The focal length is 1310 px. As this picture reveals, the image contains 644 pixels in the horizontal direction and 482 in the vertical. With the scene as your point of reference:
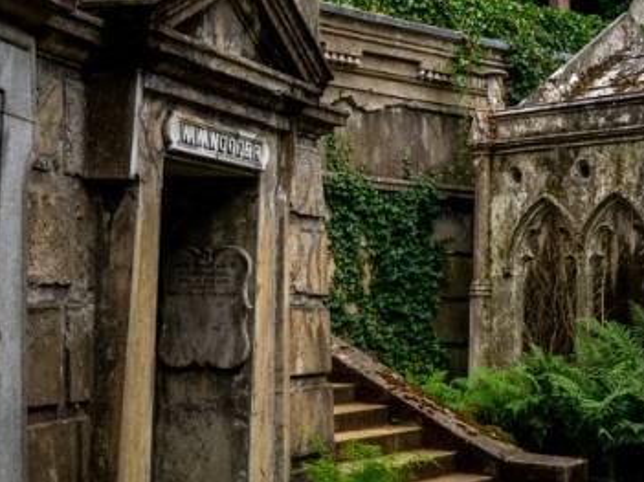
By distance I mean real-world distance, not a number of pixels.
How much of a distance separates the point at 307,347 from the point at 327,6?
7334 millimetres

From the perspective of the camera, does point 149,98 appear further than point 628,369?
No

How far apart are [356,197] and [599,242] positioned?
9.06 feet

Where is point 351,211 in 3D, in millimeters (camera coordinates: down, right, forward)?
(-327, 333, 14683)

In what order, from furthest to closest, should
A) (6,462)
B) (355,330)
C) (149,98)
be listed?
(355,330), (149,98), (6,462)

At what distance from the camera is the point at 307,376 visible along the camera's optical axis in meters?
8.34

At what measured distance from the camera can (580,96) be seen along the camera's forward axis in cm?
1463

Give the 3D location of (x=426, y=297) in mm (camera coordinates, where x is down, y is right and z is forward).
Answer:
(664, 1216, 15280)

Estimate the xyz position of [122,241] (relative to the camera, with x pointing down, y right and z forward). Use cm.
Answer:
(-1, -92, 637)

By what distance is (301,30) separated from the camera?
778 cm

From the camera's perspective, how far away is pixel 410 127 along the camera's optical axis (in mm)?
15445

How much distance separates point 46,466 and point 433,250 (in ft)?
32.0

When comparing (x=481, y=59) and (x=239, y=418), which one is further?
(x=481, y=59)

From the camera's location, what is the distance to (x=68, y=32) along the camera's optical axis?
233 inches

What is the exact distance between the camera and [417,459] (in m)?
10.5

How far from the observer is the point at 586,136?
45.4 ft

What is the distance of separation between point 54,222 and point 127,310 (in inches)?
22.9

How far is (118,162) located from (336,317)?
8.25m

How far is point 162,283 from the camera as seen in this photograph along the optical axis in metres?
7.73

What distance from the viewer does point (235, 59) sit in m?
7.09

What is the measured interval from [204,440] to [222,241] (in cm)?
113

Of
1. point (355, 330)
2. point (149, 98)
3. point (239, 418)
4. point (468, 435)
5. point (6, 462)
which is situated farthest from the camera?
point (355, 330)
